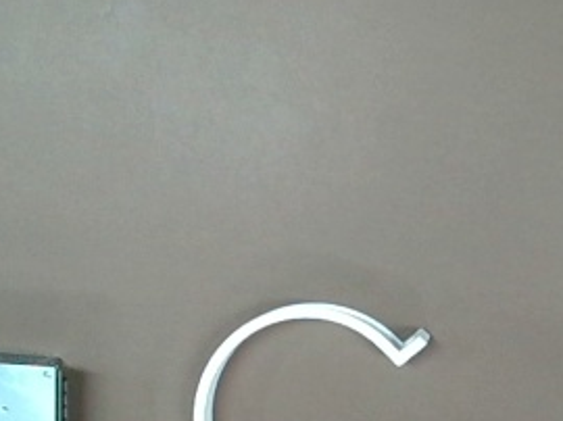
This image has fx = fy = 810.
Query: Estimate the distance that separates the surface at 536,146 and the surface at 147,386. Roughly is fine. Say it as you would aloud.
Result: thirty-two centimetres
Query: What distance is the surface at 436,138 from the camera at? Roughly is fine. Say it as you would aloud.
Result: fifty-five centimetres
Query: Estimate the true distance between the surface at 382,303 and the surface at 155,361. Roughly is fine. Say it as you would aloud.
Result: seventeen centimetres
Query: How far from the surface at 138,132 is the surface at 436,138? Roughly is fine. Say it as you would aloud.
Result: twenty-one centimetres
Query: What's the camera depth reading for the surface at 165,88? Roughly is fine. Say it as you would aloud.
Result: fifty-eight centimetres
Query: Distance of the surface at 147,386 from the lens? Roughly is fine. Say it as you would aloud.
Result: fifty-eight centimetres
